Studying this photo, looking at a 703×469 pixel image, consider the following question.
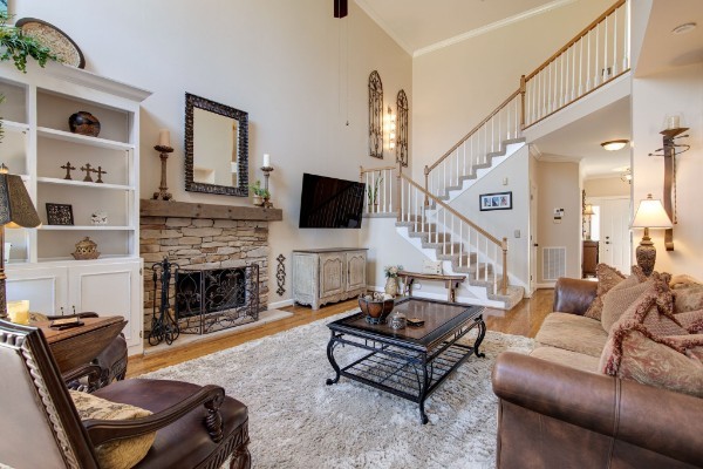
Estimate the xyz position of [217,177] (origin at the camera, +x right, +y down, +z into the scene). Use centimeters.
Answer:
(-168, -71, 409)

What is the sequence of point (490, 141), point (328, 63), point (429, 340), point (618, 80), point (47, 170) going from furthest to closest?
point (490, 141), point (328, 63), point (618, 80), point (47, 170), point (429, 340)

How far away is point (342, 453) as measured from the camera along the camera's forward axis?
5.76ft

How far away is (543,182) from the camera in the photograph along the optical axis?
6.80 metres

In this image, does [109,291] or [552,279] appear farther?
[552,279]

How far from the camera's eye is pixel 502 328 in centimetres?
394

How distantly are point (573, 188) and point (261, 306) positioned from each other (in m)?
6.47

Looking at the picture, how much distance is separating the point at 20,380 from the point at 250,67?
4.57 m

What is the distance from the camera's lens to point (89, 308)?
2760mm

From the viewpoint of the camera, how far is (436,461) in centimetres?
171

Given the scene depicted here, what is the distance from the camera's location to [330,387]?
8.07 ft

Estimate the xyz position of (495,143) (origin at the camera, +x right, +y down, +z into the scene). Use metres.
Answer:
(3.00, -1.90, 6.86)

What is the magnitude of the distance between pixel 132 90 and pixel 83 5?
3.10 feet

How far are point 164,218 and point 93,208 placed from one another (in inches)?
24.5

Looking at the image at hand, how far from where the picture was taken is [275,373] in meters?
2.67

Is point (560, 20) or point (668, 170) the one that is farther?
point (560, 20)

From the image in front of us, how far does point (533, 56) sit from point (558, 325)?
6.46 m

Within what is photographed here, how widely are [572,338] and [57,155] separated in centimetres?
442

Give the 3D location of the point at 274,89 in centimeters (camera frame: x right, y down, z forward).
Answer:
(-113, -213, 484)

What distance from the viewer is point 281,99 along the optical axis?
194 inches

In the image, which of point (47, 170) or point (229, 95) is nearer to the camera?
point (47, 170)

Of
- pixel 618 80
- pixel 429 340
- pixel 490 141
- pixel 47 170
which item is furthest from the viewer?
pixel 490 141

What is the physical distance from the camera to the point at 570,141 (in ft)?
18.2
